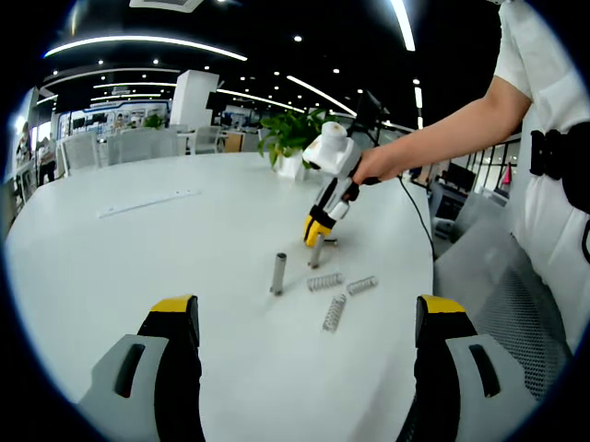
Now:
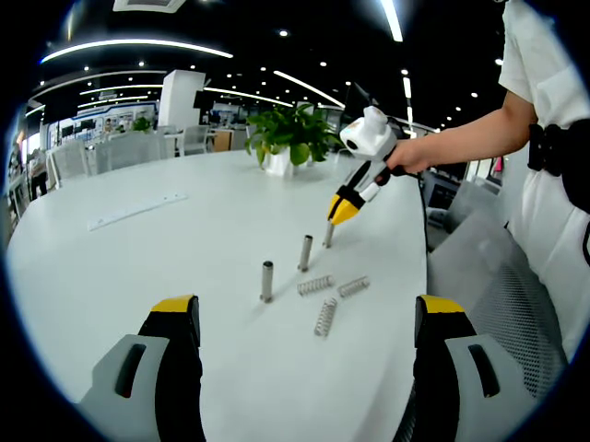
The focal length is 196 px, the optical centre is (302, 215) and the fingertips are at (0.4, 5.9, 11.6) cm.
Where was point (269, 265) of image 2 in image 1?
[283, 257]
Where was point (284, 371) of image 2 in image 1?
[291, 364]
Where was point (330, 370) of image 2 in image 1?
[337, 365]
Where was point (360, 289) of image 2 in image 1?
[369, 288]
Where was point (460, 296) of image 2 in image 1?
[466, 299]
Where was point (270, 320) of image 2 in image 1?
[279, 314]
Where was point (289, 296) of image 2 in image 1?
[299, 290]
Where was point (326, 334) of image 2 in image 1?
[334, 329]
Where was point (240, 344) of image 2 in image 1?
[247, 336]
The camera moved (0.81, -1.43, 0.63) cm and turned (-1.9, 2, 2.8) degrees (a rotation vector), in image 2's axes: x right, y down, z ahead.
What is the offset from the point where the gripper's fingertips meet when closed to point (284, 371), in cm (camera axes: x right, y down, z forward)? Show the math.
Match in image 1: (291, 364)
Lens distortion: too large to triangulate
Depth by eye ≈ 14.2 cm
Right of the camera ≈ -1.8 cm
Down from the camera ≈ 14.9 cm
From the fingertips = (right, down, depth) − fingertips = (-1.8, 14.9, 14.2) − (0.4, 5.9, 11.6) = (-2.2, 9.0, 2.6) cm
Between the fingers? no
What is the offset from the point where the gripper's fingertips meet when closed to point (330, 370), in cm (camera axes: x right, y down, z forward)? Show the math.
Match in image 1: (337, 365)
Lens distortion: too large to triangulate
Depth by eye ≈ 14.8 cm
Right of the camera ≈ 2.8 cm
Down from the camera ≈ 15.5 cm
From the fingertips = (right, down, depth) − fingertips = (2.8, 15.5, 14.8) − (0.4, 5.9, 11.6) = (2.4, 9.6, 3.2) cm
Between the fingers? no
